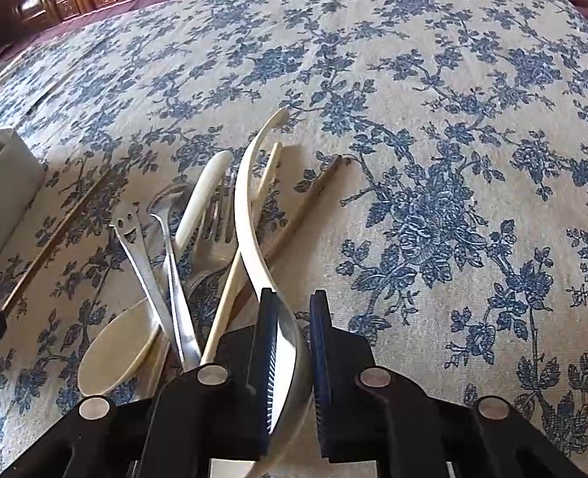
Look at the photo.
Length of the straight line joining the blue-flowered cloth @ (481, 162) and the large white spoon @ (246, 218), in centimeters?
14.2 cm.
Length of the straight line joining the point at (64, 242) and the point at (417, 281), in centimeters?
22.9 cm.
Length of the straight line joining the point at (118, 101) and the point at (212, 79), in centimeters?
10.7 cm.
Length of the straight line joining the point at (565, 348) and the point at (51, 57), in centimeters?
78.1 cm.
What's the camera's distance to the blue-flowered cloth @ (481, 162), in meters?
0.205 m.
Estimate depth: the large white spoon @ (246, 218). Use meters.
0.166 m.
